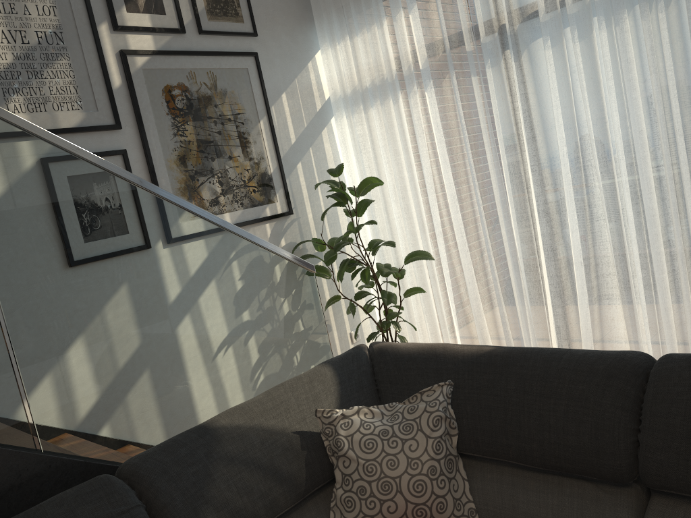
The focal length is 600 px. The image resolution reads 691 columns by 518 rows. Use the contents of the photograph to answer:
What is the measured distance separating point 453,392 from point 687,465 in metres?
0.62

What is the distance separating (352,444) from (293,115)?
2592 millimetres

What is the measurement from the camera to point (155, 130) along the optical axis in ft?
10.1

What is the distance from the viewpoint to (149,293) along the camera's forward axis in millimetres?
1769

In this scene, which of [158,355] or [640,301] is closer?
[158,355]

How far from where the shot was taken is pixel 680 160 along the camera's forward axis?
2.60 m

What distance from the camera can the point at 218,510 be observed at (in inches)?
56.6

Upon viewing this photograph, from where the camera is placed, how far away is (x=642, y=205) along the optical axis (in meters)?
2.87

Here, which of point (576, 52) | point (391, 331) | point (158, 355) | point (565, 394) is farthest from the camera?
point (391, 331)

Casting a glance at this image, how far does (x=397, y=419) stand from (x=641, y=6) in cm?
210

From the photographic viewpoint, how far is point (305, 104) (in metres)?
3.84

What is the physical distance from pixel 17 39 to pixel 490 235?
2.53m

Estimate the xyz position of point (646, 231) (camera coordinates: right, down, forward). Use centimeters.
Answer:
(145, -13, 288)

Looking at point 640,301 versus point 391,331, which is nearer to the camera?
point 640,301

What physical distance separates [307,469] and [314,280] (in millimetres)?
790

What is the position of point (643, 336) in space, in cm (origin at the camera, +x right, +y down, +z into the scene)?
(150, 39, 301)

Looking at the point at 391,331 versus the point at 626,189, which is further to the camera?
the point at 391,331

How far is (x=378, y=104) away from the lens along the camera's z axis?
3.66m

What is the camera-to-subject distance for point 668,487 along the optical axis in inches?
50.3

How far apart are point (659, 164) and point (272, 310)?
1948 mm

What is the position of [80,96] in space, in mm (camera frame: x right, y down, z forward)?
(-1243, -762, 2808)

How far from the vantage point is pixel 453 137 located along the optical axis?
3.41 meters

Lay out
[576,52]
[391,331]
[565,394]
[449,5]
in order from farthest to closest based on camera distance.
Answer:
1. [391,331]
2. [449,5]
3. [576,52]
4. [565,394]
